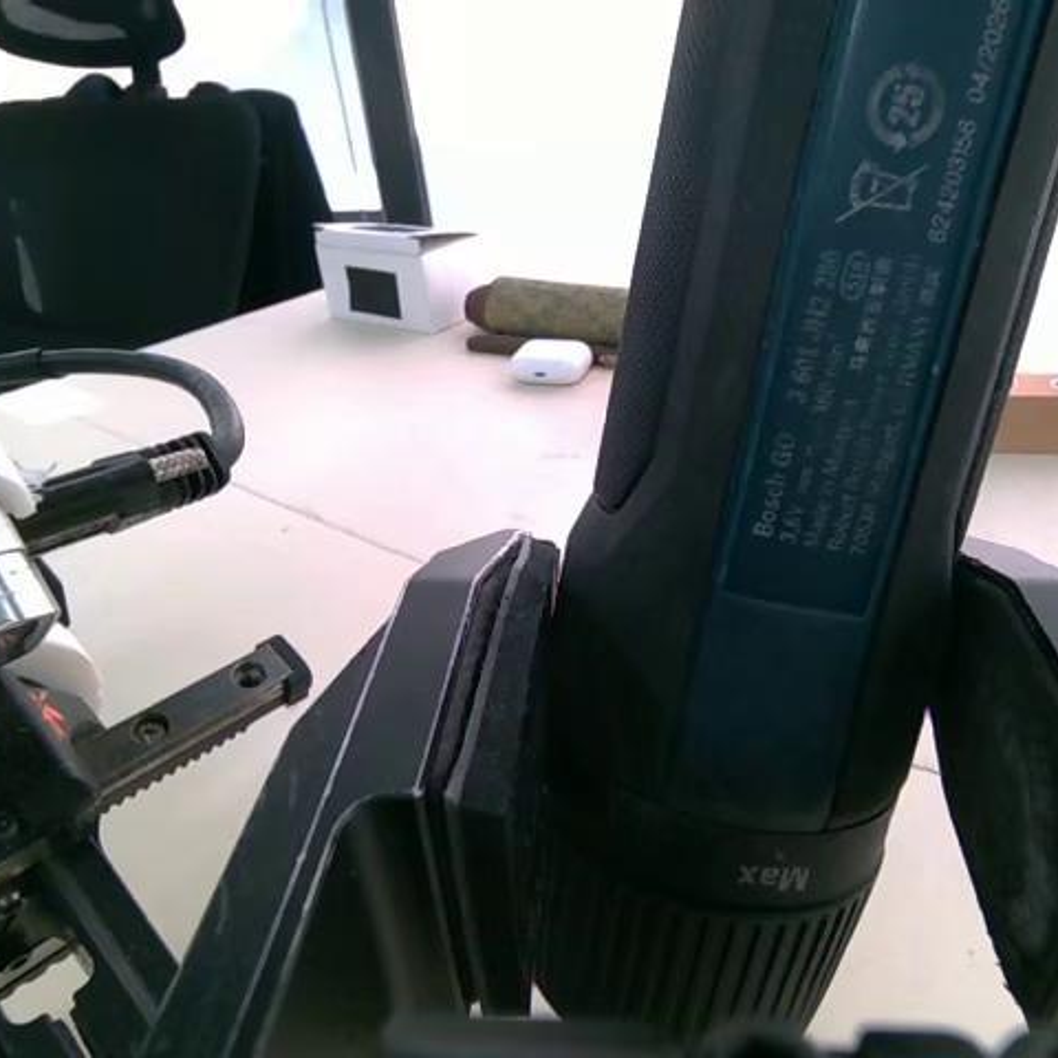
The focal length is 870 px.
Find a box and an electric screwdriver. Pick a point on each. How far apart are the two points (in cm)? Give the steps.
Box: pixel (408, 276), depth ≈ 65.0 cm
Electric screwdriver: pixel (858, 181), depth ≈ 6.3 cm
Difference across the image ≈ 23.2 cm
Depth difference = 65.0 - 6.3 = 58.7 cm
Total distance = sqrt(difference across the image^2 + depth difference^2) = sqrt(23.2^2 + 58.7^2) = 63.1 cm
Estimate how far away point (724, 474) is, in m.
0.07
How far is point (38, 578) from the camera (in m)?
0.13
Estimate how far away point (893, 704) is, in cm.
7.6
